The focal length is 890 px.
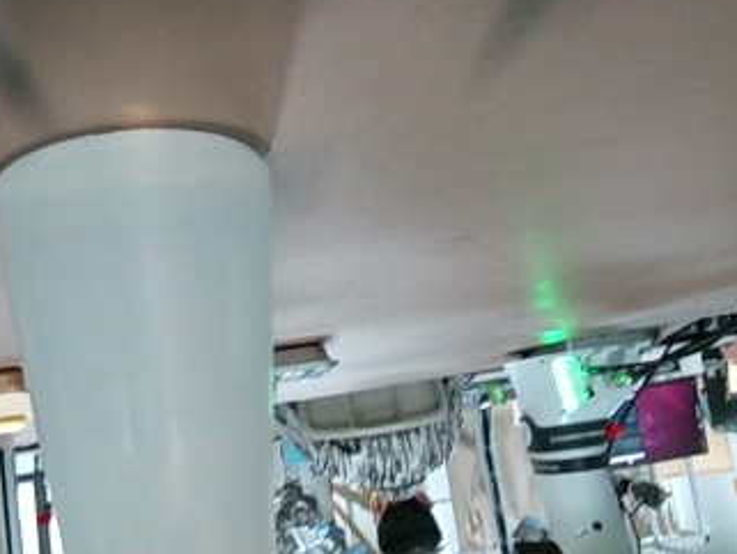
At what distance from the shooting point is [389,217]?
1.074 ft

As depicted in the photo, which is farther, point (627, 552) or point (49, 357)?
point (627, 552)

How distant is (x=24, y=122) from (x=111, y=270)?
0.036m

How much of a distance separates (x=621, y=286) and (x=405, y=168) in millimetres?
493

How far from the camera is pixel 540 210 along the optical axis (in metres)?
0.365

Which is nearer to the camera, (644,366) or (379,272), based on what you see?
(379,272)

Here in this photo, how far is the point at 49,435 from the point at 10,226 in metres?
0.050

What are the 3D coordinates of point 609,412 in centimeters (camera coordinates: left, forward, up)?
(-35.5, 135.5, -20.0)

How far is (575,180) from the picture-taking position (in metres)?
0.318

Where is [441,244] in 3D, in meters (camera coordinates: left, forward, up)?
(-0.032, 0.400, 0.015)

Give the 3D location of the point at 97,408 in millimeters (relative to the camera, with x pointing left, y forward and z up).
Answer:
(59, 190, -28)

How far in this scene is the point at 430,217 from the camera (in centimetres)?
33.9

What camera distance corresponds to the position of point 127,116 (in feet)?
0.617

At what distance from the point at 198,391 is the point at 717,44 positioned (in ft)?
0.466

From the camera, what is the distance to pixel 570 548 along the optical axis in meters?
1.309

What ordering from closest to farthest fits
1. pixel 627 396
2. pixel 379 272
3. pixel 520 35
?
pixel 520 35, pixel 379 272, pixel 627 396

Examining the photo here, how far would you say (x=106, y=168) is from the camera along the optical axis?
0.631ft

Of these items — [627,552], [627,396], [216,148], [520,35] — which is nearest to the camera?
[520,35]

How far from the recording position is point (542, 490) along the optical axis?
1359 millimetres

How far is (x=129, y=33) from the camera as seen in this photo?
0.151 metres

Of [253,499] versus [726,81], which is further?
[726,81]

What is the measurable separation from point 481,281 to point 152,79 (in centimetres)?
39.6

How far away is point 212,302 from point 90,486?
47mm
